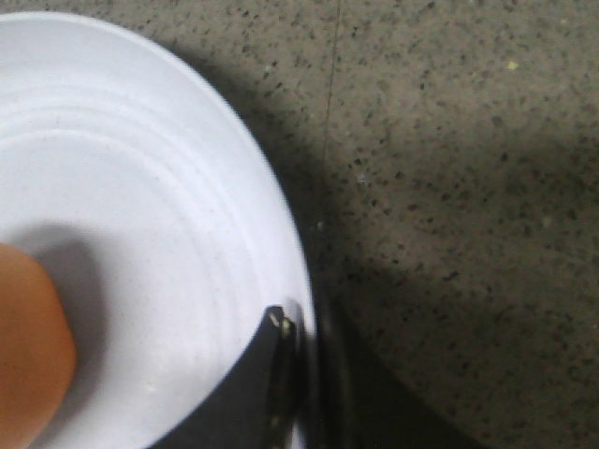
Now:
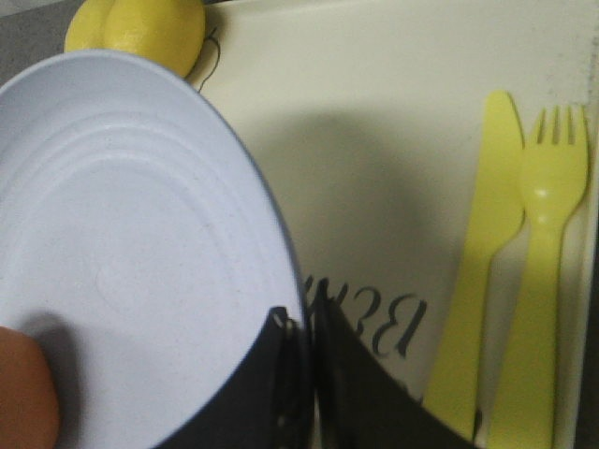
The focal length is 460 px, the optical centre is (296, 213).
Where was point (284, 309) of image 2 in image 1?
on the gripper
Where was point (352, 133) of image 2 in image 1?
out of view
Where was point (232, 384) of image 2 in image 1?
on the gripper
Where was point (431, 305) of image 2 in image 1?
out of view
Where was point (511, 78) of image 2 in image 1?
out of view
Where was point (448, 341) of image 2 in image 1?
out of view
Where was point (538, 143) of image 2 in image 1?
out of view
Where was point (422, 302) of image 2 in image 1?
out of view
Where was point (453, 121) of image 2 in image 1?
out of view
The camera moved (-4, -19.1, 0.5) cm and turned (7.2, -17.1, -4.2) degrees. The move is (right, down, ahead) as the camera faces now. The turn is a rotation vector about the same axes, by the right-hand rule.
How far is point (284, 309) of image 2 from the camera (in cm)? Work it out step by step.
In image 1: it moves with the camera, so can't triangulate
Depth ≈ 10.9 cm
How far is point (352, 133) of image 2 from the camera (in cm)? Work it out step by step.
In image 1: out of view, so can't triangulate
Depth ≈ 26.1 cm
